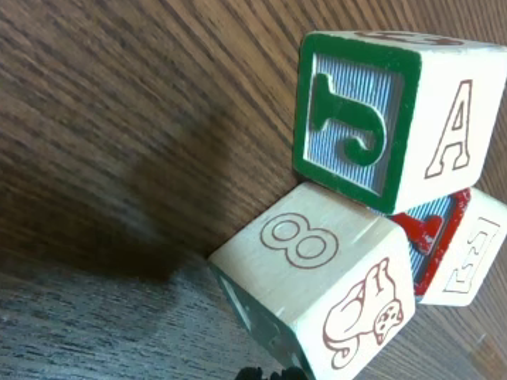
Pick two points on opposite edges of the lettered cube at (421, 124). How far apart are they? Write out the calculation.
Physical span ≈ 4.0 cm
Opposite edges: (296, 114), (491, 131)
Span in pixels = sqrt((491 - 296)^2 + (131 - 114)^2) = 196 px
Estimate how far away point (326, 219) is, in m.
0.095
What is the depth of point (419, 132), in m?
0.080
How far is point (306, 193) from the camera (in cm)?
10.4
